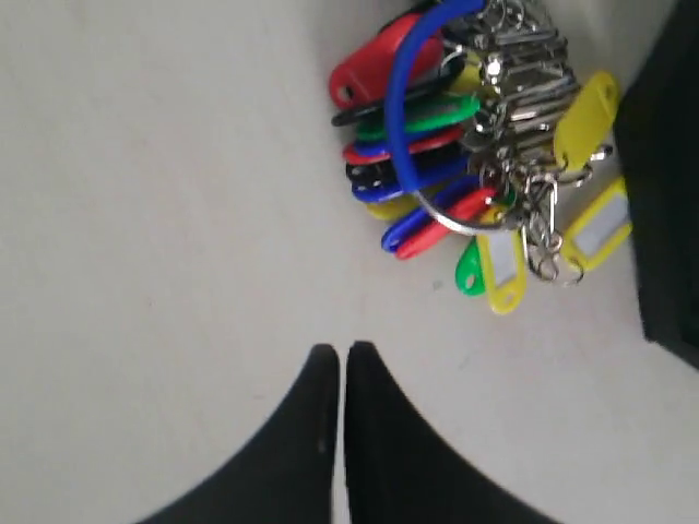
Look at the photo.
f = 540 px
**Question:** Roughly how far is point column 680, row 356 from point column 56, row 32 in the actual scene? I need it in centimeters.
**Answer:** around 28.7 centimeters

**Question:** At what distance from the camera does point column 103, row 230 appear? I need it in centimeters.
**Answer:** around 22.5 centimeters

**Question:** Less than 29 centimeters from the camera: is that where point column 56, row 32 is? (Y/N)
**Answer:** Y

